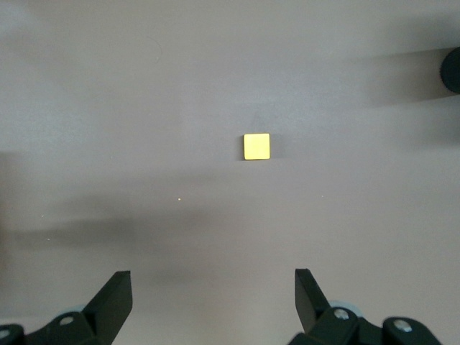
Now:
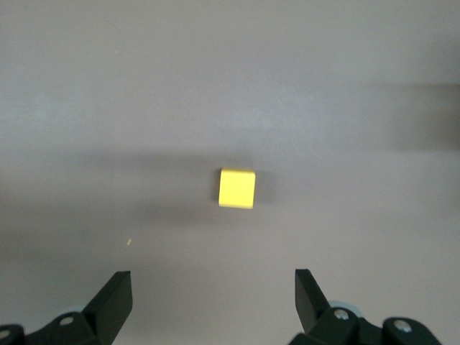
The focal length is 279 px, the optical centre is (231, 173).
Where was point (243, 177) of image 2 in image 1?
[260, 136]
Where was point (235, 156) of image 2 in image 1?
[252, 125]
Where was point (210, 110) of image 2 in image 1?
[230, 92]
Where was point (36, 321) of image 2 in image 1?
[114, 268]
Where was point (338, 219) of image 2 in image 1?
[334, 164]
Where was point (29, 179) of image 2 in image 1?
[100, 160]
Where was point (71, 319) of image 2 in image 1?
on the gripper
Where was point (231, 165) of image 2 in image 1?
[250, 132]
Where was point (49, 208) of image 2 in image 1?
[116, 180]
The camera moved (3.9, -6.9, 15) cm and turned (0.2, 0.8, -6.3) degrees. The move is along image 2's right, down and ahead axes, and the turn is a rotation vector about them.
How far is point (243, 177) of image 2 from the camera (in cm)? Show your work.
Match in image 1: (260, 136)
Lens distortion: small
With the camera's turn undone = (260, 136) rotated by (-0.2, -0.8, 6.3) degrees = (260, 140)
Shift in y = 140 - 177 = -37 px
Pixels from centre = 140 - 173 = -33 px
Depth = (focal length * move down - pixels from centre * move ahead) / shift = (279 * (-6.9) - (-33) * 15) / (-37) = (-1925.1 - (-495)) / (-37) = -1430.1 / (-37) = 38.7 cm
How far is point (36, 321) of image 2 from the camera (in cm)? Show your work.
Match in image 1: (114, 268)
Lens distortion: small
With the camera's turn undone = (114, 268) rotated by (-0.2, -0.8, 6.3) degrees = (99, 256)
Shift in y = 256 - 321 = -65 px
Pixels from centre = 256 - 173 = 83 px
Depth = (focal length * move down - pixels from centre * move ahead) / shift = (279 * (-6.9) - 83 * 15) / (-65) = (-1925.1 - 1245) / (-65) = -3170.1 / (-65) = 48.8 cm
